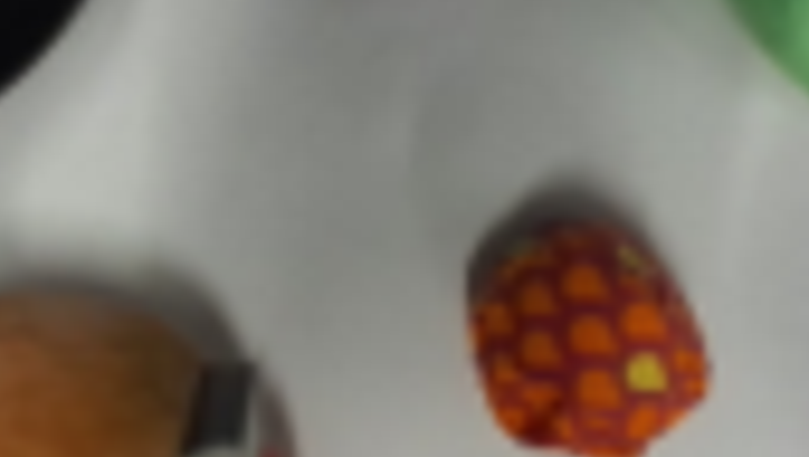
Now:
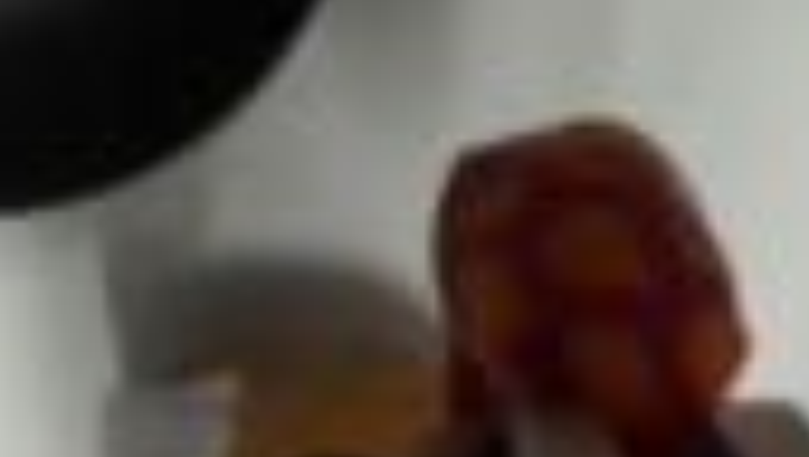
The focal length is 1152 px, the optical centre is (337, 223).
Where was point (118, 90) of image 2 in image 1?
out of view
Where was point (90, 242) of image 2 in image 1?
out of view
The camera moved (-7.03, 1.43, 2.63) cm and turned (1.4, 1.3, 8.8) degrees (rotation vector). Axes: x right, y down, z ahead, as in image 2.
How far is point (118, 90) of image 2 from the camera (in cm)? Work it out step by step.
In image 1: out of view, so can't triangulate
Depth by eye: about 27.6 cm
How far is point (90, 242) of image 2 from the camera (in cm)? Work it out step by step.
In image 1: out of view, so can't triangulate
Depth by eye: about 31.9 cm
